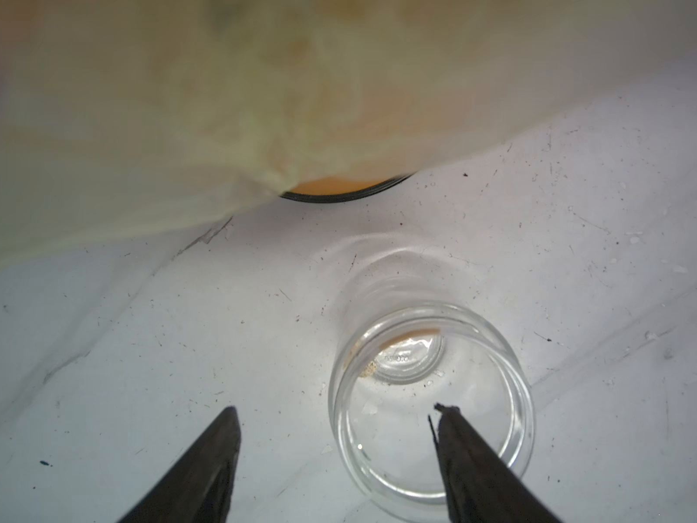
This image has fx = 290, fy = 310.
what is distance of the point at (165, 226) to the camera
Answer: 21.9 centimetres
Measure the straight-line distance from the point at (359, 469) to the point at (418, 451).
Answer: 4.7 centimetres
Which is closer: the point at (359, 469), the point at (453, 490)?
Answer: The point at (453, 490)
